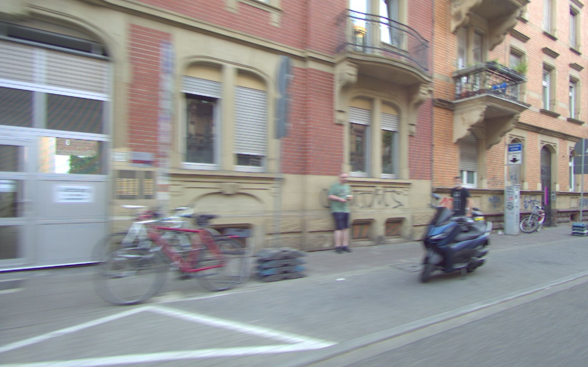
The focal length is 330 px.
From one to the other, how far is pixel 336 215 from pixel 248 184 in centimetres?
218

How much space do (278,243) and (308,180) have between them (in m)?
1.55

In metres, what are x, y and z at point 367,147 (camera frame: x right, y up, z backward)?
(2.01, 0.94, -8.96)

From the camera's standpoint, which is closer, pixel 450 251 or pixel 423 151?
pixel 450 251

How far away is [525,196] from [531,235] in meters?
3.64

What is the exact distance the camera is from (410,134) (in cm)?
958

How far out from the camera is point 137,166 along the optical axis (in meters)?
6.00

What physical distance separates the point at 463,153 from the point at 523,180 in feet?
13.9

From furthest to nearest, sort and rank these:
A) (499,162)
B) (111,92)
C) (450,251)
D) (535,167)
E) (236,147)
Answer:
(535,167) → (499,162) → (236,147) → (111,92) → (450,251)

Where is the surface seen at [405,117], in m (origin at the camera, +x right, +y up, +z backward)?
(3.24, 1.83, -9.50)

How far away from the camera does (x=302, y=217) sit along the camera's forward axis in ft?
25.0

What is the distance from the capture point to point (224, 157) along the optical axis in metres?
6.87

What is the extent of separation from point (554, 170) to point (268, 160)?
14.7 m

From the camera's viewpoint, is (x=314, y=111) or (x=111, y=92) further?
(x=314, y=111)

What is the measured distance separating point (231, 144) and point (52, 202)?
321cm

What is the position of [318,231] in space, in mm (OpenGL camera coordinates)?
(590, -1077, -7698)

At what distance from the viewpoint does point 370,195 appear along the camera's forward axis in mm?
8730

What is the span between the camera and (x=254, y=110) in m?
7.41

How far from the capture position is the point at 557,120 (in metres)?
15.2

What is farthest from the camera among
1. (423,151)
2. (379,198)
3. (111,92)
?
(423,151)

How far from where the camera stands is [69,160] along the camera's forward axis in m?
5.69

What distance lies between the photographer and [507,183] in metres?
11.6
